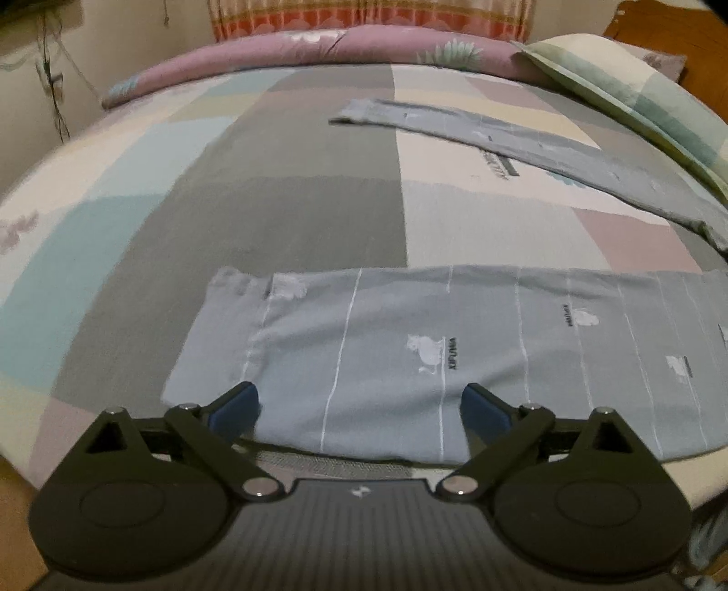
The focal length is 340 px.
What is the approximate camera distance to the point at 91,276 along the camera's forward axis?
8.57 inches

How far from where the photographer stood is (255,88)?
1.855 feet

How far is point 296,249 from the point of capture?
228 millimetres

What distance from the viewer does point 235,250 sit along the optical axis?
0.229 metres

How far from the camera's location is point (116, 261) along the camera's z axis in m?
0.227

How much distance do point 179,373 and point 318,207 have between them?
0.540ft

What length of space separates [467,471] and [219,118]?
558 mm

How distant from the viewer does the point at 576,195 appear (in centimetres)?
29.9

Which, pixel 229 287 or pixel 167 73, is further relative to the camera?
pixel 167 73

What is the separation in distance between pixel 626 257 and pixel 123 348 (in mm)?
396

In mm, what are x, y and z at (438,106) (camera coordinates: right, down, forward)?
(119, -316, 461)

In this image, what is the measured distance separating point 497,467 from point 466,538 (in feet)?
0.083

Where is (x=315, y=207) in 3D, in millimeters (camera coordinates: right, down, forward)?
(-37, -78, 260)

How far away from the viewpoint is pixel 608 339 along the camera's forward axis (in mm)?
176

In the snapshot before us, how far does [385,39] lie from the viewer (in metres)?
0.695

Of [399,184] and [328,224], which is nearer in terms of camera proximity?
[328,224]

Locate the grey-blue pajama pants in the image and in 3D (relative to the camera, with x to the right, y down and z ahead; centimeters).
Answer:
(455, 354), at (4.8, 2.5, 17.2)

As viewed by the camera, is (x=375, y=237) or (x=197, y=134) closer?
(x=375, y=237)
